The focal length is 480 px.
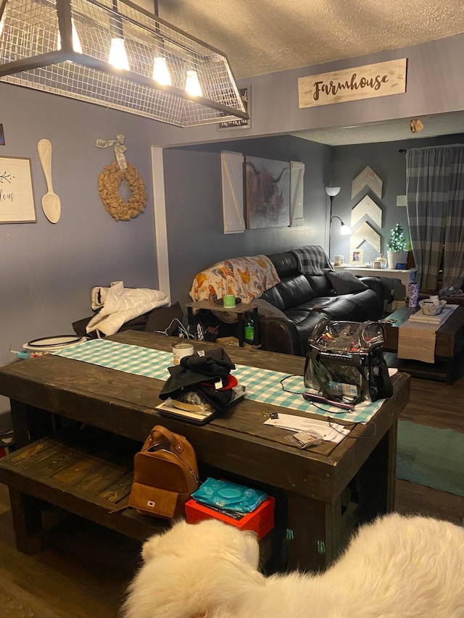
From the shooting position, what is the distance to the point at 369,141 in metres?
6.91

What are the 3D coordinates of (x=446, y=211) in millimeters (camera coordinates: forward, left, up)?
(6379, -2844, 1285)

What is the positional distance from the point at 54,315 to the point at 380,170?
17.9 feet

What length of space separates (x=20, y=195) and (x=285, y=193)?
373 centimetres

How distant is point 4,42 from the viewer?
157 cm

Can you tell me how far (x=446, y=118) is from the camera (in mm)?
5031

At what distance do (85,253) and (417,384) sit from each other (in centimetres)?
280

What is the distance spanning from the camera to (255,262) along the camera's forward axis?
16.0 ft

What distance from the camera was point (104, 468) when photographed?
1.94 m

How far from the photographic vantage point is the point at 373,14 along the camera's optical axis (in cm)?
221

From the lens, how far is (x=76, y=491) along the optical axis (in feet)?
5.79

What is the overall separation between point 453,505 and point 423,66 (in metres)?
2.25

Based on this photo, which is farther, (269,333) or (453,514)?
(269,333)

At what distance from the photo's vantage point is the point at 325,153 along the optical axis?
23.7 ft

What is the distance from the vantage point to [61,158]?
10.5 feet

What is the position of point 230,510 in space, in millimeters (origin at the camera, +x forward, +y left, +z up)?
(1428, 5, -597)

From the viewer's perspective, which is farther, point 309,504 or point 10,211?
point 10,211

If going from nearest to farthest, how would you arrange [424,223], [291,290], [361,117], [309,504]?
[309,504], [361,117], [291,290], [424,223]

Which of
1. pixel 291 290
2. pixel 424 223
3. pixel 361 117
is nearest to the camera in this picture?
pixel 361 117

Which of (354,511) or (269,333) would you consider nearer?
(354,511)

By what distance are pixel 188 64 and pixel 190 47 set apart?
7cm

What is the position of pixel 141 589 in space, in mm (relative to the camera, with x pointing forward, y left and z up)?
(811, 152, -472)

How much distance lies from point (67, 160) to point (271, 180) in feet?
9.57
